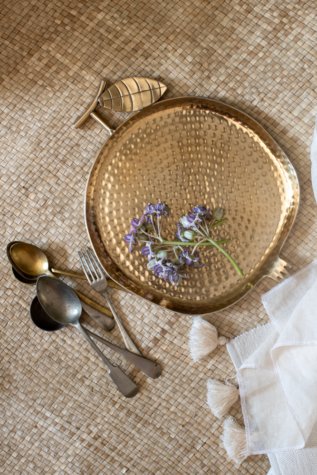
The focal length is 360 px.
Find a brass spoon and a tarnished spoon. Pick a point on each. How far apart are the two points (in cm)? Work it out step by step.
Brass spoon: pixel (37, 262), depth: about 51.3 cm
Tarnished spoon: pixel (129, 356), depth: about 50.7 cm
Difference across the image: about 18.6 cm
Depth difference = 51.3 - 50.7 = 0.6 cm
Distance = sqrt(difference across the image^2 + depth difference^2) = sqrt(18.6^2 + 0.6^2) = 18.6 cm
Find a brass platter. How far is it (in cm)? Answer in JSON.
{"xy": [186, 180], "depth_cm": 51.8}
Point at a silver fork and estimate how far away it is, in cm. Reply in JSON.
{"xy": [101, 289], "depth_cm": 51.3}
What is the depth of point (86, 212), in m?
0.51
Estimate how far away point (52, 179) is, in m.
0.53
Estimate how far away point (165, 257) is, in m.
0.46
